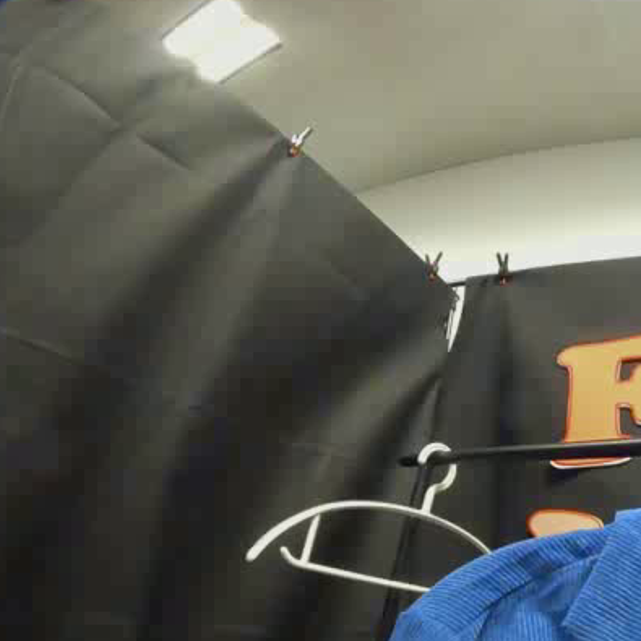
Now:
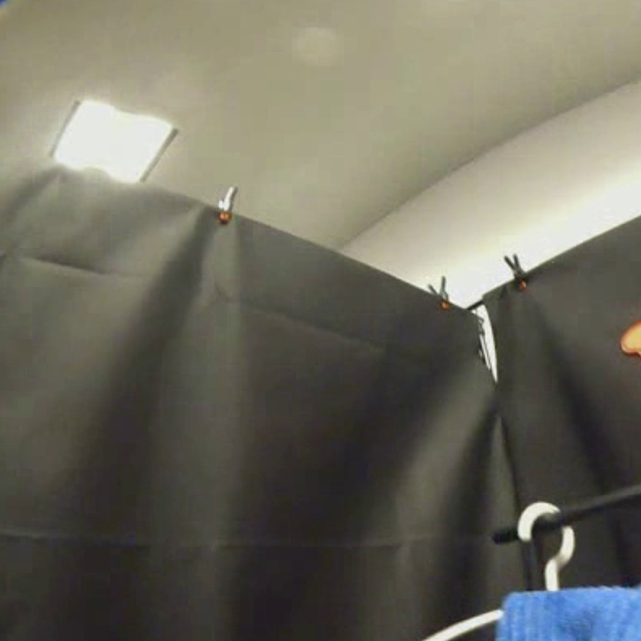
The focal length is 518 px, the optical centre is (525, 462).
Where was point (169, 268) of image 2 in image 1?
[236, 180]
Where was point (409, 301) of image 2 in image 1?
[406, 263]
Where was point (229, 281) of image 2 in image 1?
[275, 204]
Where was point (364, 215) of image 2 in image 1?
[389, 171]
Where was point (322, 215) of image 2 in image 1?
[355, 160]
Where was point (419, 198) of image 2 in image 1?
[455, 172]
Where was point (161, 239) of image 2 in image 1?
[240, 155]
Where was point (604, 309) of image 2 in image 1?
[556, 323]
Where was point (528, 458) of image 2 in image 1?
[450, 421]
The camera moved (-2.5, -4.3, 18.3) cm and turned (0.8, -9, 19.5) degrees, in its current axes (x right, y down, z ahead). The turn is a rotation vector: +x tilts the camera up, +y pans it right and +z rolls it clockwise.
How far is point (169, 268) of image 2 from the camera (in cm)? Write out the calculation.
Same point in image 1: (236, 180)
Lens distortion: too large to triangulate
Depth ~ 60.5 cm
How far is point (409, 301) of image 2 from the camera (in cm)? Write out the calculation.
Same point in image 1: (406, 263)
Lens distortion: too large to triangulate
Depth ~ 110.5 cm
